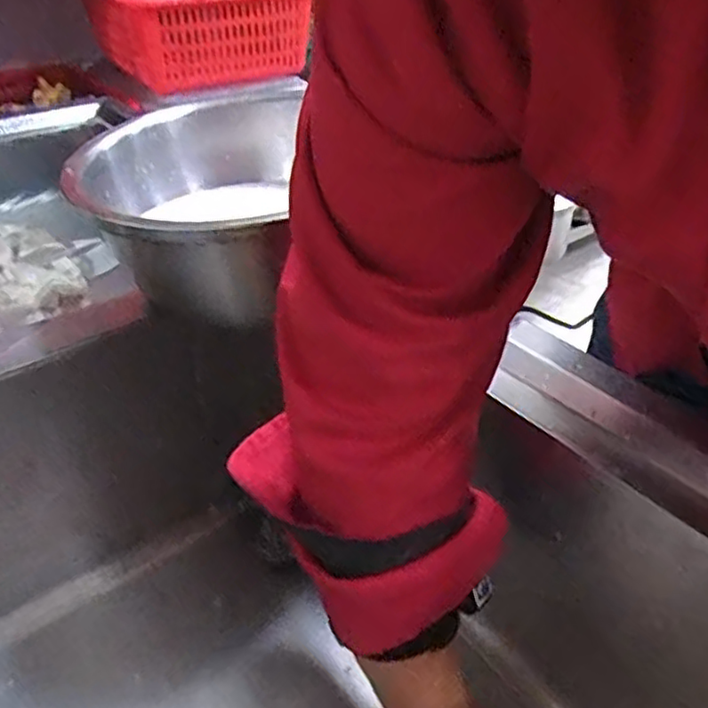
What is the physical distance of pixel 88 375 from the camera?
1.717ft

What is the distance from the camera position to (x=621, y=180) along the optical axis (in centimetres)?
20.8

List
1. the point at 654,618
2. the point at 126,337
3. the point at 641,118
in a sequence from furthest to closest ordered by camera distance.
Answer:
the point at 126,337 > the point at 654,618 > the point at 641,118

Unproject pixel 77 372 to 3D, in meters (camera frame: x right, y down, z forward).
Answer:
(-0.214, 0.014, 0.514)

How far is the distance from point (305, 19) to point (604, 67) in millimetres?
1087

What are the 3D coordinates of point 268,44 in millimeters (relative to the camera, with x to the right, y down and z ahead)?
(-145, -524, 1112)

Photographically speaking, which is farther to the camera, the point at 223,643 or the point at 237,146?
the point at 237,146

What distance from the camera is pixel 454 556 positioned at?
38.0cm

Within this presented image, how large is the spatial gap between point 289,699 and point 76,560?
8.75 inches

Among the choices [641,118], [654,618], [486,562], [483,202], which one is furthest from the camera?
[654,618]

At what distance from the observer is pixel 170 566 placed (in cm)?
62.2

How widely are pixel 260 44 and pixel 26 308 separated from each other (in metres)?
0.706

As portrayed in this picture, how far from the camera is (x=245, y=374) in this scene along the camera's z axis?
2.016 feet

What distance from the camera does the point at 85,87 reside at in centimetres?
149.9

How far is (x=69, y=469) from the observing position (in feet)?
1.824

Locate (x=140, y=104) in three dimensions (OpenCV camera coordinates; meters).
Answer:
(-0.370, -0.432, 1.141)

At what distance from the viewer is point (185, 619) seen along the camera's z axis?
1.927 feet

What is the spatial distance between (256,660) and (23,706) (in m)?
0.185

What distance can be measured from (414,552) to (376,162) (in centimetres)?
22.4

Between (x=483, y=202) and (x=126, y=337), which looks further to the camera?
(x=126, y=337)

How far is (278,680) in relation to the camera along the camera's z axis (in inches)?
21.42

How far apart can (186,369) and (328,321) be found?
1.022ft

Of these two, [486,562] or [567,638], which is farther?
[567,638]
